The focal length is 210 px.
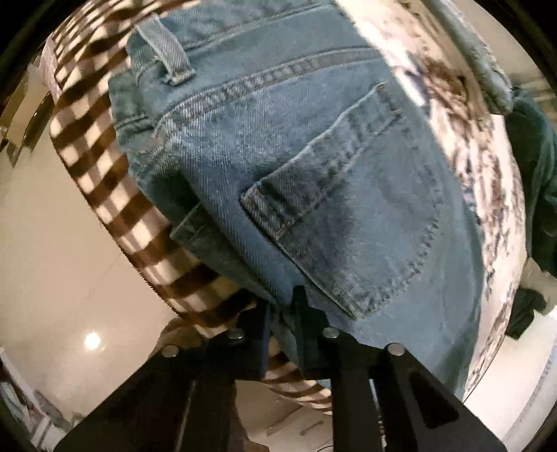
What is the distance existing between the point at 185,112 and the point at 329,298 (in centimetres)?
12.9

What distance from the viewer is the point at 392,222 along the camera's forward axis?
14.5 centimetres

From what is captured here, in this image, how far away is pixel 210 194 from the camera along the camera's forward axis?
0.283 feet

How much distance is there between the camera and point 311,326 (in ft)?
0.263

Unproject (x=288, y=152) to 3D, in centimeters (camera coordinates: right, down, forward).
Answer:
(0.4, -4.3, 10.5)

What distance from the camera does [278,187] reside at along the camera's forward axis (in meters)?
0.103

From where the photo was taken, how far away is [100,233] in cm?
40.7

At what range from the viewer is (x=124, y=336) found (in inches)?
17.46

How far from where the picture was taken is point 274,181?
10.2cm

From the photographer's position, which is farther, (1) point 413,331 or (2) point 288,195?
(1) point 413,331

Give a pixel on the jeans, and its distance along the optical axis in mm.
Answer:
(313, 156), 111 mm

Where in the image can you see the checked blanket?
(104, 167)

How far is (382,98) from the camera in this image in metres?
0.137

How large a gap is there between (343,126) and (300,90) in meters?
0.037

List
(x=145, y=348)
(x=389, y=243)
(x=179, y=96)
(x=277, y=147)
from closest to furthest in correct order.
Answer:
1. (x=179, y=96)
2. (x=277, y=147)
3. (x=389, y=243)
4. (x=145, y=348)

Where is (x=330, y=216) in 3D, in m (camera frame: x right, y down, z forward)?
(0.028, -0.010, 0.120)

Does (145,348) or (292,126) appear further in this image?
(145,348)

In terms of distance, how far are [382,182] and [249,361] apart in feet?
0.461

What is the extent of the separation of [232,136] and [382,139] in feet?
0.376
